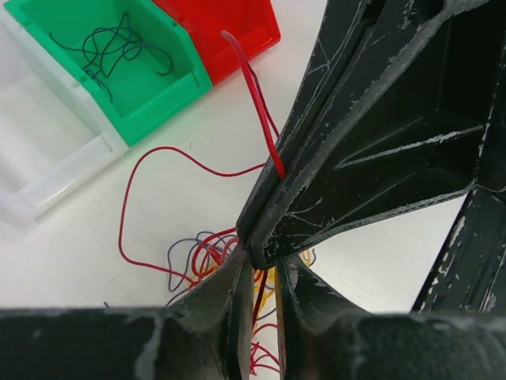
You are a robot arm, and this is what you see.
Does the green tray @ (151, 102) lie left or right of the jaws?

left

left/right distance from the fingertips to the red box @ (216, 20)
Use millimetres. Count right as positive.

-68

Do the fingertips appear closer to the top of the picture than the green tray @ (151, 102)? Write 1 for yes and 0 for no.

0

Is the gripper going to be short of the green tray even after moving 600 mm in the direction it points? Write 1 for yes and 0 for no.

0

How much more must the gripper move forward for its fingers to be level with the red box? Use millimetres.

420

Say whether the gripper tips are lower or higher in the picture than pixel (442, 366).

higher

